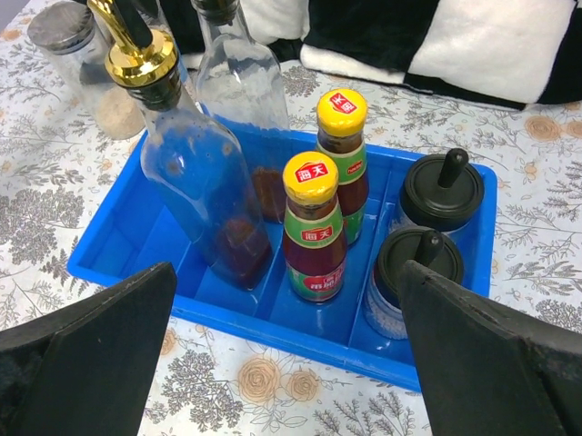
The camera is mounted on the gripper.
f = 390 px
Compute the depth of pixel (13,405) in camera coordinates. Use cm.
6.3 cm

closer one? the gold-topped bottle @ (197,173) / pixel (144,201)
the gold-topped bottle @ (197,173)

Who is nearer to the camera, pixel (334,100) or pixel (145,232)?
pixel (334,100)

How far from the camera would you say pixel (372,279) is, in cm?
30.8 cm

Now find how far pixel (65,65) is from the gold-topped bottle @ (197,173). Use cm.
28.2 cm

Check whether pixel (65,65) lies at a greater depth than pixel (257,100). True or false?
true

